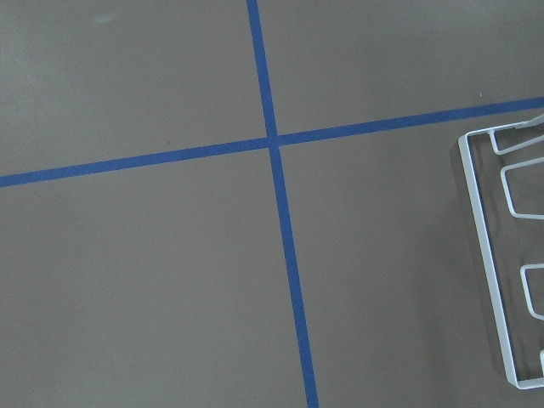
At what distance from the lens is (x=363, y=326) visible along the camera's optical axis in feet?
1.17

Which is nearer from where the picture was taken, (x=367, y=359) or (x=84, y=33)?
(x=367, y=359)

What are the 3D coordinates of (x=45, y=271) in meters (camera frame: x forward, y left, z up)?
(0.366, 0.210, -0.061)

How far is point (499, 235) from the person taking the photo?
1.181ft

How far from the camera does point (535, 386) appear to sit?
0.34 meters

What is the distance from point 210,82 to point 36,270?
0.786ft

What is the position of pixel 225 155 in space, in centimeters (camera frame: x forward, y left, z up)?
(37.1, 4.4, 4.7)

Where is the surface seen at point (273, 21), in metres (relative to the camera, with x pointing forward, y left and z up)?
(0.379, -0.001, 0.177)

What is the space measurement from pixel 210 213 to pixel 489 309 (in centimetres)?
26.9

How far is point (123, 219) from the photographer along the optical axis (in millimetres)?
368

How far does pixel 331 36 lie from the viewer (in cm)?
37.7

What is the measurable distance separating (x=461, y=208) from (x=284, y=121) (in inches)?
7.21

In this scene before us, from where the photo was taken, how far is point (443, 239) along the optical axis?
36.2cm

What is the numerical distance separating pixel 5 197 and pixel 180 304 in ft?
0.64

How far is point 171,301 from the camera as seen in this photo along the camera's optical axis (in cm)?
36.2

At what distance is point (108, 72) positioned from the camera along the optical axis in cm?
37.8

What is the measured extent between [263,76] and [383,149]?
0.435 feet

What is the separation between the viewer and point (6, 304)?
364 mm

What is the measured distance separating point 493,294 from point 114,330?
34.5 centimetres
